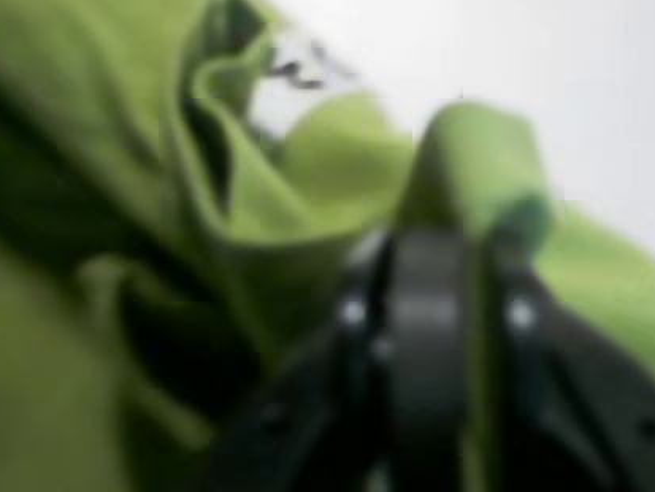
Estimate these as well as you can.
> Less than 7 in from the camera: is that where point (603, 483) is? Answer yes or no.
Yes
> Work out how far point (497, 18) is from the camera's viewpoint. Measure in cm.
23.5 cm
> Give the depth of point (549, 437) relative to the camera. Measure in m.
0.086 m
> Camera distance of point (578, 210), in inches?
8.4 in
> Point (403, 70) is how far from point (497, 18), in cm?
3.0 cm
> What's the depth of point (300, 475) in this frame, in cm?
7.8 cm
